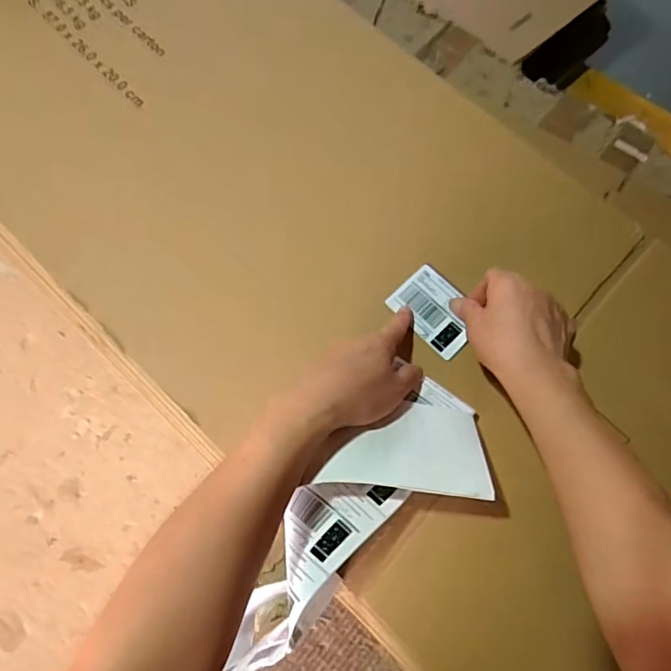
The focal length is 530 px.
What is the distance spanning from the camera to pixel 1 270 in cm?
68.6

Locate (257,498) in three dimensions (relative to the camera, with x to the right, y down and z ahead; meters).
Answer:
(-0.048, 0.100, 0.324)

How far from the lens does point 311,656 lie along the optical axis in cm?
52.8

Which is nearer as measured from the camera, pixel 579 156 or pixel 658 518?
pixel 658 518

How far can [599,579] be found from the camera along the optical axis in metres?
0.316

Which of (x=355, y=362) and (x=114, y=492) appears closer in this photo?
(x=355, y=362)

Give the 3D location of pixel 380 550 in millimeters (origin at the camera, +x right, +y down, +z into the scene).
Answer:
(36, 173, 425)

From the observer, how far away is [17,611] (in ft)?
1.789

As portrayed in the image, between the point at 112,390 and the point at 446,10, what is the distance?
1.227 m

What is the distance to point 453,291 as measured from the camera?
1.650ft

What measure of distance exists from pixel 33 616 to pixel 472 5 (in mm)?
1501

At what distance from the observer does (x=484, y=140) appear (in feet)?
1.902

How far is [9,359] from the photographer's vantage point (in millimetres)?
640

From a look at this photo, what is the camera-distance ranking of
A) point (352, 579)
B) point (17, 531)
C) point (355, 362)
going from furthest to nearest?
point (17, 531) → point (352, 579) → point (355, 362)

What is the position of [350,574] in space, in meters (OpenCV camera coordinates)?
(0.012, 0.190, 0.417)

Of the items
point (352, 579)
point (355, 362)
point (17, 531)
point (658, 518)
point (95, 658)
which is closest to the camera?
point (95, 658)

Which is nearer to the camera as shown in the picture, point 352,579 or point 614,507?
point 614,507

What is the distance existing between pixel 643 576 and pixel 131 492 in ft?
1.649

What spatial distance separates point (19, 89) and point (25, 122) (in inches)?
1.24

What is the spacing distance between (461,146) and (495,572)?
434 millimetres

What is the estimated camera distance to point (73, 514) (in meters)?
0.583

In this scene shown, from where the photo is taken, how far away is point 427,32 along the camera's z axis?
0.795m

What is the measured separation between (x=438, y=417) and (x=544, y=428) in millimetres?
86
